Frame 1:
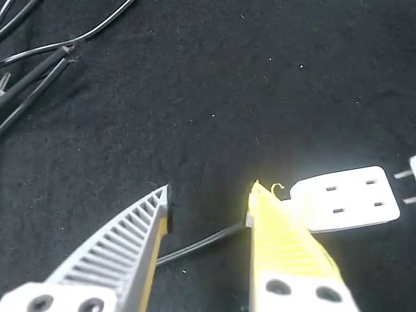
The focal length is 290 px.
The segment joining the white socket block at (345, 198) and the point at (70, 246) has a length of 0.154 metres.
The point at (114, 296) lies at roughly 0.070 metres from the camera.
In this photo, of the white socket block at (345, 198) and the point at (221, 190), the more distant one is the point at (221, 190).
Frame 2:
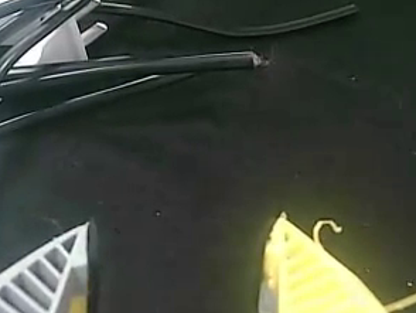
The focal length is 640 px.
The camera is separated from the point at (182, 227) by 0.220 metres.
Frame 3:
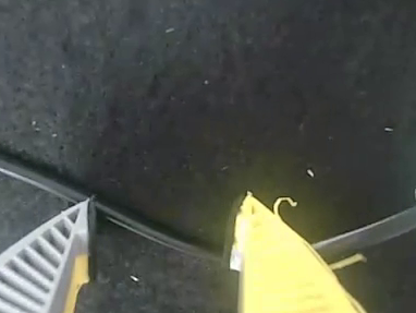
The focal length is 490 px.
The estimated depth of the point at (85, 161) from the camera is 0.125 metres.
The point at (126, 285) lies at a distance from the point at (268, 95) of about 0.065 metres.
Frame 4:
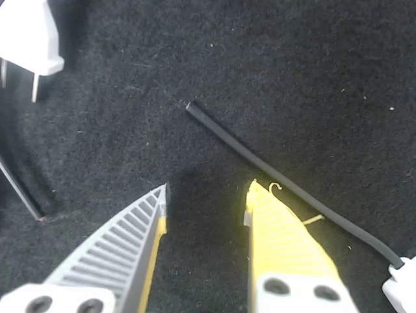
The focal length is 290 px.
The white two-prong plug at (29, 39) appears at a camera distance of 0.102 metres.
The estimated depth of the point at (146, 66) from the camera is 0.123 metres.
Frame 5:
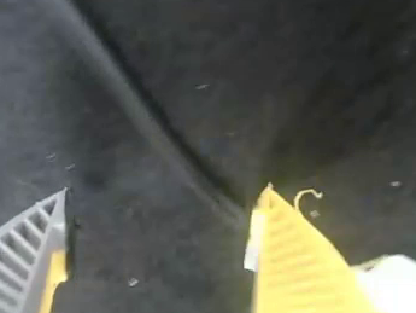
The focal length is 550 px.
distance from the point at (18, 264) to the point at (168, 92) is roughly 0.047 metres
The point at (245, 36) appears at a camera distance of 0.114 metres.
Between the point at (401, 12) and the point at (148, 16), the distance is 0.050 metres.
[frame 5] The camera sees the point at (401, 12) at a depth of 0.116 metres.
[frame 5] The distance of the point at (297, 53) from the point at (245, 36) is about 0.012 metres.
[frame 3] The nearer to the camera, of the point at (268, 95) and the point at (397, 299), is the point at (268, 95).
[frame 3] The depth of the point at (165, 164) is 0.128 metres.
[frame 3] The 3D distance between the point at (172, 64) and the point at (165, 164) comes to 0.026 metres.
